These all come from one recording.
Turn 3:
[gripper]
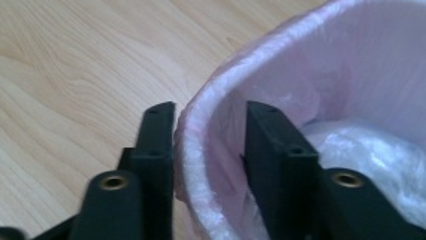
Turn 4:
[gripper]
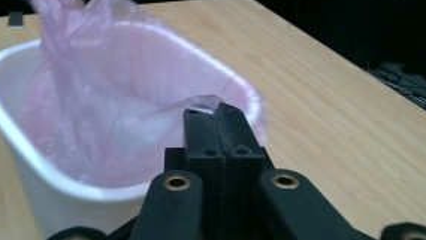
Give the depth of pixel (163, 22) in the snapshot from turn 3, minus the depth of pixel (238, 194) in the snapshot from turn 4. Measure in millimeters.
238 millimetres

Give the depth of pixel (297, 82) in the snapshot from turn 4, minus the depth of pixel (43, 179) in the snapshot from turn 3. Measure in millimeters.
286 millimetres

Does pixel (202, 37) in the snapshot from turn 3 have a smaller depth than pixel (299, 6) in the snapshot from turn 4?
Yes

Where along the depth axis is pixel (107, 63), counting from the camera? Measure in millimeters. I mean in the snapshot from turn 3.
284 millimetres

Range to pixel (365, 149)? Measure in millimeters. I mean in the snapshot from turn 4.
427 millimetres

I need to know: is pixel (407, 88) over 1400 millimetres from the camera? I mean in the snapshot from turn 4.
Yes

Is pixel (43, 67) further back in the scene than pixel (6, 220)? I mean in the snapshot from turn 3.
Yes

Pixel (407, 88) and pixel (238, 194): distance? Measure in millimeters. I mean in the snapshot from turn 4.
2168 millimetres

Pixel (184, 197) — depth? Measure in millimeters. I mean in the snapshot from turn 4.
65 millimetres

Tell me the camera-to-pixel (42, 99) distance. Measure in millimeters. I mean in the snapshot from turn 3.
258 millimetres

